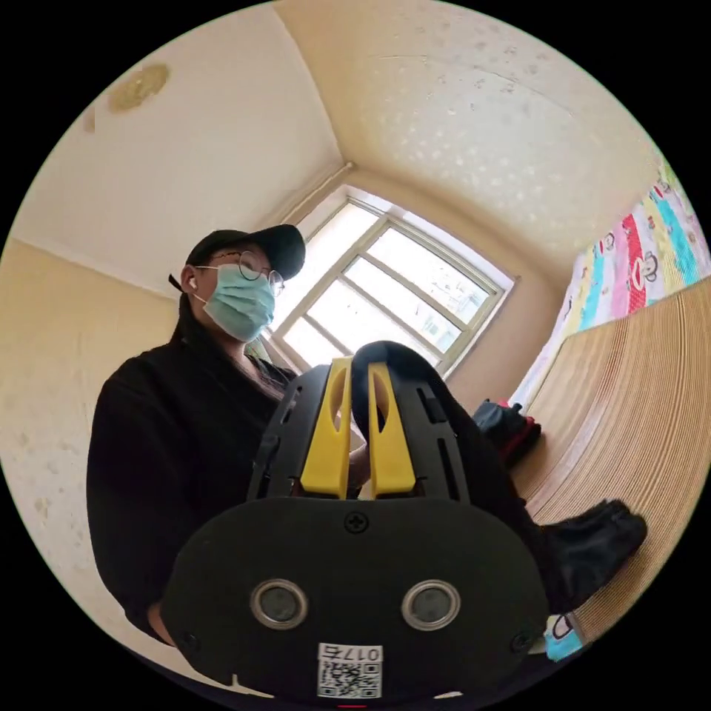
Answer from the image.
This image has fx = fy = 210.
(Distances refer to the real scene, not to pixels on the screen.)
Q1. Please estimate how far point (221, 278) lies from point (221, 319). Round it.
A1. around 7 cm

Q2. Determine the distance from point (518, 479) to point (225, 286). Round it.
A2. around 109 cm

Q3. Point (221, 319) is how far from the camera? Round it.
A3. around 31 cm

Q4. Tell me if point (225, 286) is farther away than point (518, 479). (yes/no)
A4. no

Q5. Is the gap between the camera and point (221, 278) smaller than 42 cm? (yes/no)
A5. yes

